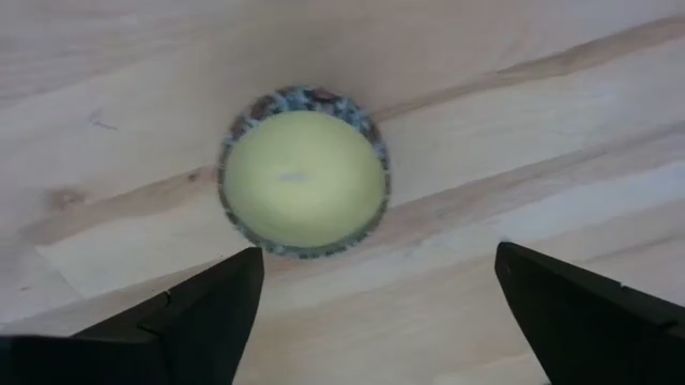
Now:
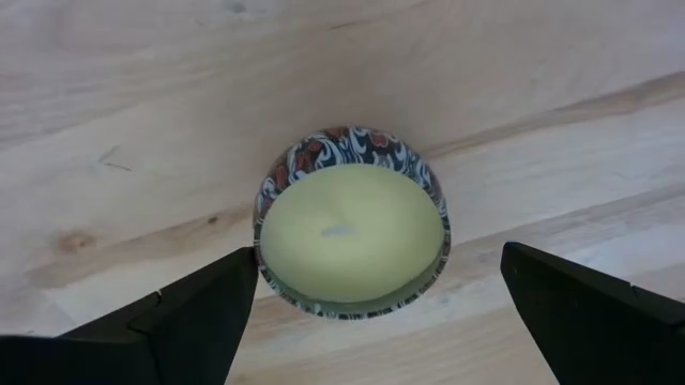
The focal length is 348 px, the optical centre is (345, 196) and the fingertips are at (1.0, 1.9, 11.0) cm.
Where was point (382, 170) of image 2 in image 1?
[324, 116]
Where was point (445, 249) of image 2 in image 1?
[386, 189]
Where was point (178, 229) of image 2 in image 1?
[161, 185]
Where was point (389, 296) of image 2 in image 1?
[343, 239]
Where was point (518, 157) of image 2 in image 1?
[465, 117]
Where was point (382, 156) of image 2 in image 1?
[324, 106]
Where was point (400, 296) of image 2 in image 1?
[353, 238]
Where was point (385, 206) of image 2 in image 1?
[335, 151]
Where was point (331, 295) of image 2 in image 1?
[291, 238]
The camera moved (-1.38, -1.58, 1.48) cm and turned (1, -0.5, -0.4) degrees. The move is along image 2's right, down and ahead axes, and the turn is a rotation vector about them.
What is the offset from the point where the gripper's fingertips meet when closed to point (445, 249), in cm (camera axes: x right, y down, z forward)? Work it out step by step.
Match in image 1: (386, 189)
Lens distortion: small
Corrected for the turn = (386, 189) rotated by (-1, 0.5, 0.4) degrees = (389, 195)
Parallax in x = 389 − 445 = -56 px
Pixels from centre = 389 − 345 = 44 px
Depth = (focal length × move right − pixels from centre × move ahead) ÷ parallax = (348 × (-1.38) − 44 × 1.48) ÷ (-56) = (-480.24 − 65.12) ÷ (-56) = -545.36 ÷ (-56) = 9.7 cm
Right of the camera = (x − centre x) × depth ÷ focal length = (445 − 345) × 9.7 ÷ 348 = 2.8 cm
Down from the camera = (y − centre y) × depth ÷ focal length = (249 − 196) × 9.7 ÷ 348 = 1.5 cm
From the fingertips = (right, down, depth) − fingertips = (2.8, 1.5, 9.7) − (1.0, 1.9, 11.0) = (1.8, -0.4, -1.3) cm
Between the fingers? yes
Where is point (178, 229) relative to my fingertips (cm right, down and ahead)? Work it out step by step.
Match in image 1: (161, 185)
Lens distortion: small
Corrected for the turn = (161, 185) rotated by (-1, 0.5, 0.4) degrees = (165, 190)
Parallax in y = 190 − 229 = -39 px
Pixels from centre = 190 − 196 = -6 px
Depth = (focal length × move down − pixels from centre × move ahead) ÷ parallax = (348 × (-1.58) − (-6) × 1.48) ÷ (-39) = (-549.84 − (-8.88)) ÷ (-39) = -540.96 ÷ (-39) = 13.9 cm
Right of the camera = (x − centre x) × depth ÷ focal length = (178 − 345) × 13.9 ÷ 348 = -6.7 cm
Down from the camera = (y − centre y) × depth ÷ focal length = (229 − 196) × 13.9 ÷ 348 = 1.3 cm
From the fingertips = (right, down, depth) − fingertips = (-6.7, 1.3, 13.9) − (1.0, 1.9, 11.0) = (-7.7, -0.6, 2.9) cm
Between the fingers? no
